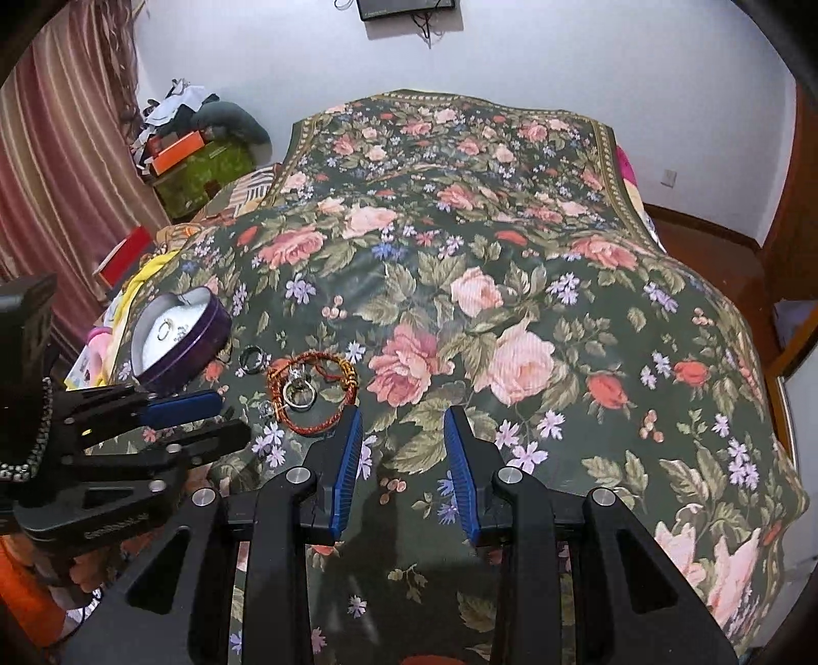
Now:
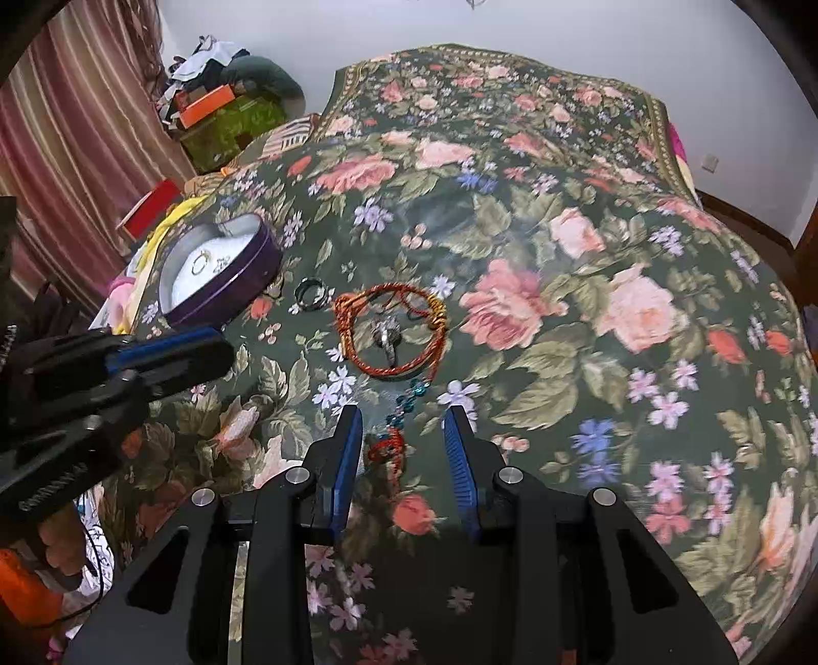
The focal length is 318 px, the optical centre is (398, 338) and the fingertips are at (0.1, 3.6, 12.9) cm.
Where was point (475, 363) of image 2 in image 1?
[375, 418]
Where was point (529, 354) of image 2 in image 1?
[417, 410]
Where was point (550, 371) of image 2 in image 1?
[431, 425]
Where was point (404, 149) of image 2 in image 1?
[335, 217]
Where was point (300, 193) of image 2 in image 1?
[245, 264]
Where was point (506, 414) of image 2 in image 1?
[394, 460]
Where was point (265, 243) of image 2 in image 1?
[214, 315]
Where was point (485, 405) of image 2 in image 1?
[379, 453]
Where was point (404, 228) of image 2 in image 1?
[326, 300]
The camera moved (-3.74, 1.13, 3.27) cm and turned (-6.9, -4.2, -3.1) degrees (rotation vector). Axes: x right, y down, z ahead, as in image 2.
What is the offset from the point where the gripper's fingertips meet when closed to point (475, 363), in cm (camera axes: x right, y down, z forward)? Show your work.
In image 1: (375, 418)
Lens distortion: small
Without the rotation = (375, 418) rotated by (6.9, 4.2, 3.1) degrees = (395, 377)
Parallax in x = 395 − 475 = -80 px
Pixels from centre = 395 − 398 = -3 px
Depth = (focal length × move right − pixels from centre × move ahead) / parallax = (318 × (-3.74) − (-3) × 3.27) / (-80) = (-1189.32 − (-9.81)) / (-80) = -1179.51 / (-80) = 14.7 cm
Right of the camera = (x − centre x) × depth / focal length = (475 − 398) × 14.7 / 318 = 3.6 cm
Down from the camera = (y − centre y) × depth / focal length = (363 − 338) × 14.7 / 318 = 1.2 cm
Offset = (right, down, depth) − fingertips = (3.6, 1.2, 14.7) − (0.1, 3.6, 12.9) = (3.5, -2.4, 1.8) cm
Between the fingers? no
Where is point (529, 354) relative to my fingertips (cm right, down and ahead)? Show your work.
In image 1: (417, 410)
Lens distortion: too large to triangulate
Depth ≈ 13.2 cm
Right of the camera ≈ 5.8 cm
Down from the camera ≈ 0.7 cm
Offset = (right, down, depth) − fingertips = (5.8, 0.7, 13.2) − (0.1, 3.6, 12.9) = (5.7, -2.9, 0.3) cm
Between the fingers? no
